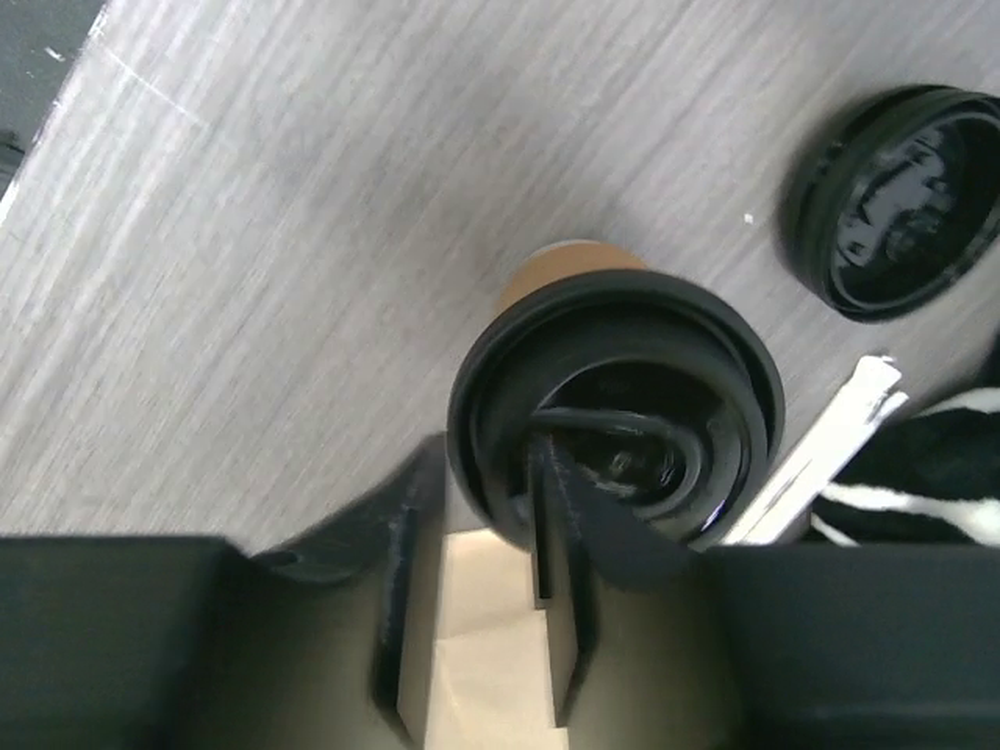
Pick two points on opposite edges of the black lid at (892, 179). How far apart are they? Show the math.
Actual size ≈ 8.9 cm
Edge pixels: (892, 92), (892, 317)
Apparent size = 317 − 92 = 225 px
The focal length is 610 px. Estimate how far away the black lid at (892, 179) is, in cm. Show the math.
Distance from the camera = focal length × actual size / apparent size = 610 × 8.9 / 225 = 24.1 cm
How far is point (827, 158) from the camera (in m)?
0.230
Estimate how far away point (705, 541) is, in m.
0.163
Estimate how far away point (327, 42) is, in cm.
17.9
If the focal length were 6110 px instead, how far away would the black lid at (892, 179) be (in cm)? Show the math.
Distance from the camera = focal length × actual size / apparent size = 6110 × 8.9 / 225 = 241.7 cm
